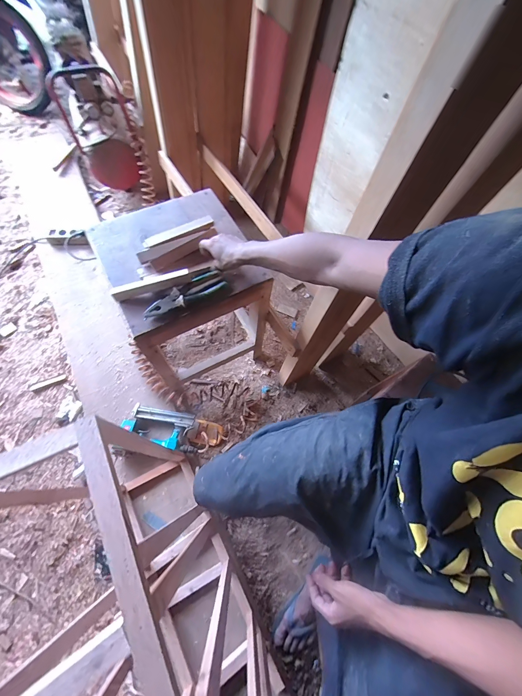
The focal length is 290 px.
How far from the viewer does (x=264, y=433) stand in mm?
581

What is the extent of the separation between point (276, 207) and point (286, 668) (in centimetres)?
163.6

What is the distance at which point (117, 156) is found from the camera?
1.19 m

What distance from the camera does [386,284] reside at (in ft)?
0.96

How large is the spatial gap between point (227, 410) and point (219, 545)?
0.41 metres

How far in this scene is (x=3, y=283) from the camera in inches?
48.78

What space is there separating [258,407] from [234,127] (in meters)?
1.21

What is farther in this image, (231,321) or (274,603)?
(231,321)

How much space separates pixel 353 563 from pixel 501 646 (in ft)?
0.69

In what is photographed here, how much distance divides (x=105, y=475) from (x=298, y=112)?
1211 mm

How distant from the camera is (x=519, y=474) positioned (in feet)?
0.77

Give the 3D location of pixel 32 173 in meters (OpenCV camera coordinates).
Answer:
(-1.163, -0.889, 1.471)

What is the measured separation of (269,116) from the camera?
1155mm

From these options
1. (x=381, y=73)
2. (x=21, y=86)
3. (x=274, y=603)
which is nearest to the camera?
(x=381, y=73)

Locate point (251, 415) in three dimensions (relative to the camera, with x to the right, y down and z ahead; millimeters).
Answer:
(-32, 241, 1031)

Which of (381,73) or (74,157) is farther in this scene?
(74,157)

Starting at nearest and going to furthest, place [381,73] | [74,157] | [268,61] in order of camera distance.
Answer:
[381,73]
[268,61]
[74,157]

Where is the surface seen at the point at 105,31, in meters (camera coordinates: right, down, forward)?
(-0.749, -1.523, 1.390)

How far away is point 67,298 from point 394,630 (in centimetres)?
138.2

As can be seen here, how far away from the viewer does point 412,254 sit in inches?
10.96

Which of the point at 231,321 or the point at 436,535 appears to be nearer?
the point at 436,535

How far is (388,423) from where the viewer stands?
0.47 m

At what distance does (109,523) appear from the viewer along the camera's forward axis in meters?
0.30
